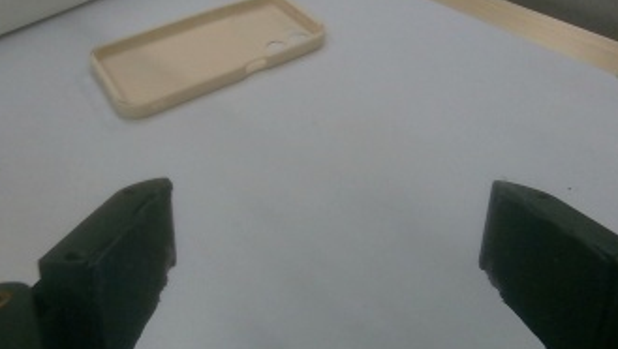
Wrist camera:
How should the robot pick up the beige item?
Grip it gently by its raised edges so it doesn't bend or slip.
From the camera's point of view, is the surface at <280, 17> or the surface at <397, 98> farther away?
The surface at <280, 17> is farther.
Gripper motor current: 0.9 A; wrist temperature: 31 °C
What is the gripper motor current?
0.9 A
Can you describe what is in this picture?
A beige phone case lies on a pale, flat surface, with two dark gripper fingers at the lower left and right edges.
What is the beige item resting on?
It is lying on a pale, flat surface.
